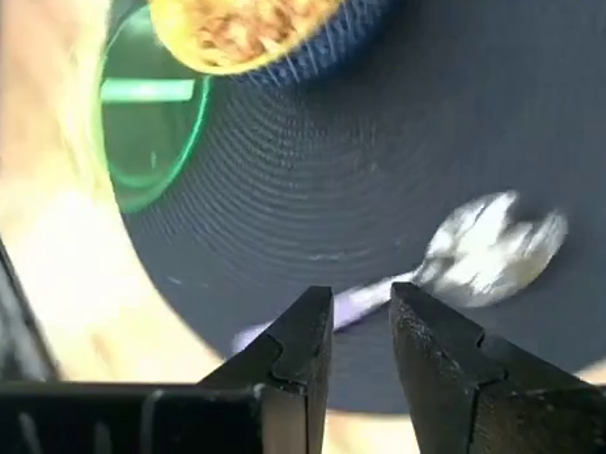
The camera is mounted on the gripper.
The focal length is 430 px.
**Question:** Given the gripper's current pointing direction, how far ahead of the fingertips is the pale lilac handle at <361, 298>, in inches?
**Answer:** 3

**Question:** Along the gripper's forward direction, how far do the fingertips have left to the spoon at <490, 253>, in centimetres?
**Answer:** 5

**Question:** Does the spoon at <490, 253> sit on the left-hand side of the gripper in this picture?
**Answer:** no

